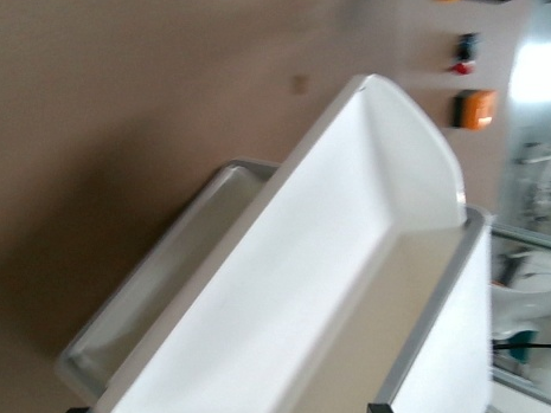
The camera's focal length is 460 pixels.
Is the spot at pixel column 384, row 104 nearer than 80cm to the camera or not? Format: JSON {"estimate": true}
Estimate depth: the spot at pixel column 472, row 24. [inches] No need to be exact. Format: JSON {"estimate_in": 40}
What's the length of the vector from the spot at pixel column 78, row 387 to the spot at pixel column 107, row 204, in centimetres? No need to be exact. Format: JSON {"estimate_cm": 17}
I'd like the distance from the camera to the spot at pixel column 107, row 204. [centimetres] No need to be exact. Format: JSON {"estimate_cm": 42}
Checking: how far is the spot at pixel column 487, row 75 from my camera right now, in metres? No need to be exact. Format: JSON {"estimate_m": 1.17}
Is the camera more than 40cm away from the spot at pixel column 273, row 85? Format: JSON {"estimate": true}
